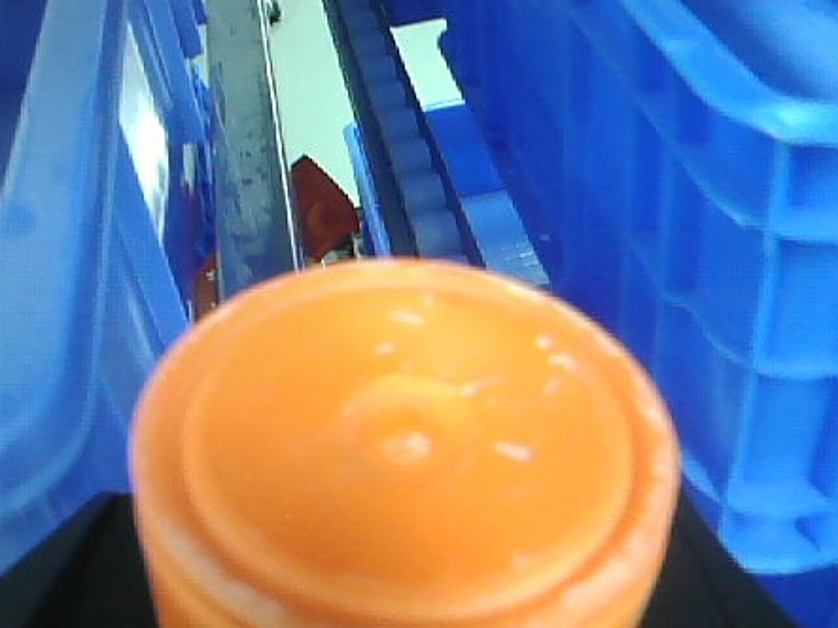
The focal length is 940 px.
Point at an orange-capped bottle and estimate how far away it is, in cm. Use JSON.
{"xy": [405, 458], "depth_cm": 8.0}
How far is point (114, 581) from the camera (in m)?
0.096
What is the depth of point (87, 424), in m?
0.166
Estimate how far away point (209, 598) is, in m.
0.074
